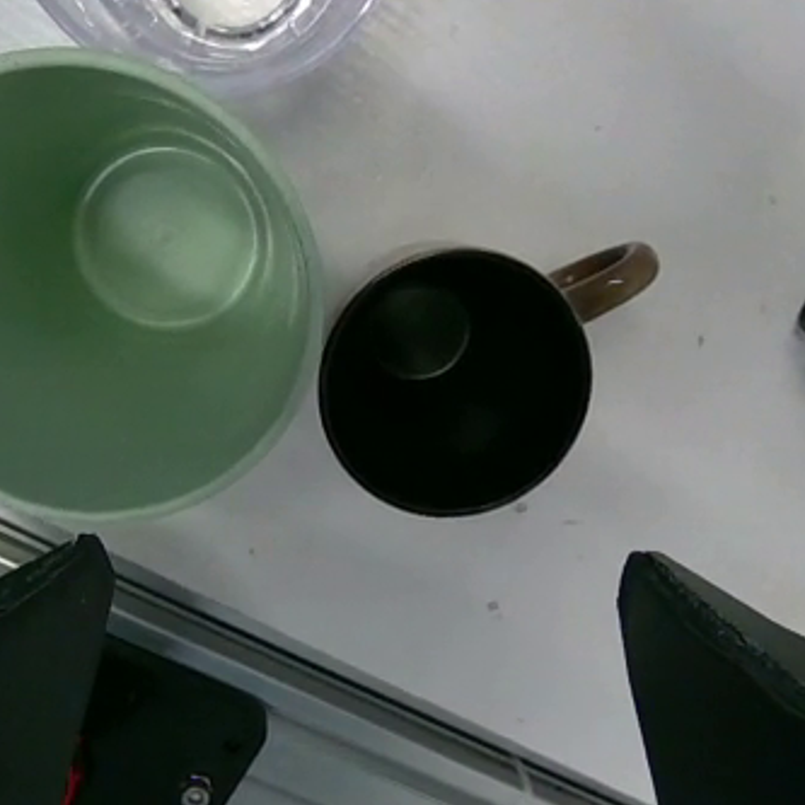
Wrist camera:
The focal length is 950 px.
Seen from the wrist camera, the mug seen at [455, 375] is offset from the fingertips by 2 cm to the right.
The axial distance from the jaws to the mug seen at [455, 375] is 13 cm.
